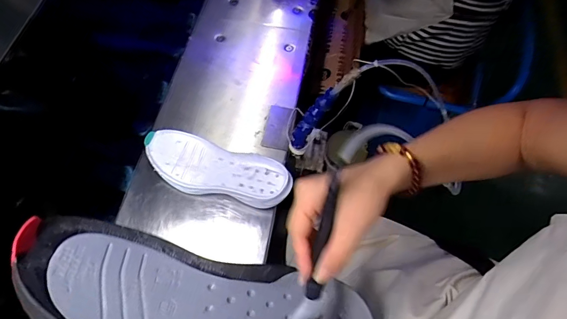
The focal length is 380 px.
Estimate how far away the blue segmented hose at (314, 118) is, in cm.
59.1
